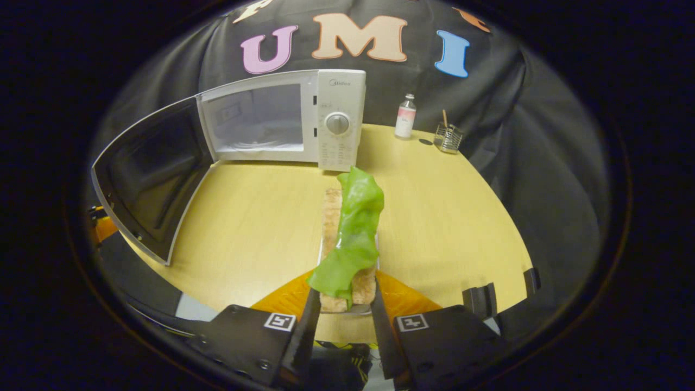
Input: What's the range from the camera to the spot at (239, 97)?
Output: Close to 26.8 centimeters.
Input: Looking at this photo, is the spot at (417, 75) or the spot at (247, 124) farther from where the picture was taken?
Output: The spot at (417, 75), by depth.
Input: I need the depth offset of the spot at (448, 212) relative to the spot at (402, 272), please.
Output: It's 10.0 centimeters deeper.
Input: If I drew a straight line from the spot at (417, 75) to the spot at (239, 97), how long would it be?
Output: Looks like 65.8 centimeters.
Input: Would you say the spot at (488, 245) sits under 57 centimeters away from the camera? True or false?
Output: True
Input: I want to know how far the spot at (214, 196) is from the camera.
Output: 31.2 centimeters or so.
